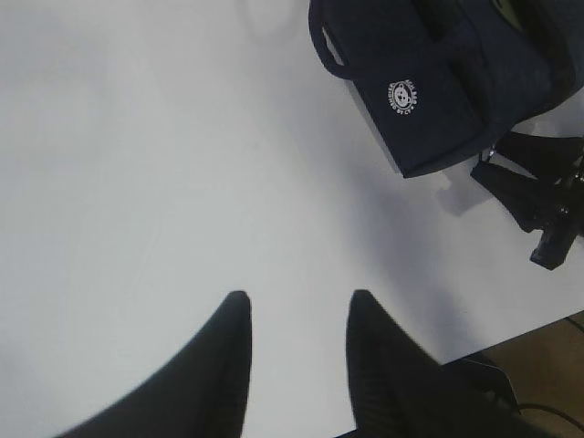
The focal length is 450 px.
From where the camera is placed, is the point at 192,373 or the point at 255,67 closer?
the point at 192,373

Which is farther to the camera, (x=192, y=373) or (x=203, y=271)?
(x=203, y=271)

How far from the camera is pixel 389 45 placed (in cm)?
40.6

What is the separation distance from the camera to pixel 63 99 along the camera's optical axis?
0.46 meters

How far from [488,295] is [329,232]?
17.9 cm

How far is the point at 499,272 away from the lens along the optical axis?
47.9cm

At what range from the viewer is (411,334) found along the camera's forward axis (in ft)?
1.51

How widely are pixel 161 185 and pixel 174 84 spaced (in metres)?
0.11

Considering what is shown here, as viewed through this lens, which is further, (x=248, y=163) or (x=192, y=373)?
(x=248, y=163)

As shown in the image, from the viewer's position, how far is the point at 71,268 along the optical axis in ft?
1.43

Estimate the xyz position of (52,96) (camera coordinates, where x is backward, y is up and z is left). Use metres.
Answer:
(-0.461, 0.110, 0.244)

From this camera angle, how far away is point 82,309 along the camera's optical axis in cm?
43.2

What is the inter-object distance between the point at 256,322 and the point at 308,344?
56mm

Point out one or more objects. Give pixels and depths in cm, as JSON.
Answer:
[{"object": "bag", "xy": [438, 83], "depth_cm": 37.1}]

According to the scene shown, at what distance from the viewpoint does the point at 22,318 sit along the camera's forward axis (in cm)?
42.5

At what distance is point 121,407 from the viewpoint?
70mm

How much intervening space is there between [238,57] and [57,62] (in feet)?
0.61

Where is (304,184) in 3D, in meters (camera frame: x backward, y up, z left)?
(-0.474, 0.020, -0.013)
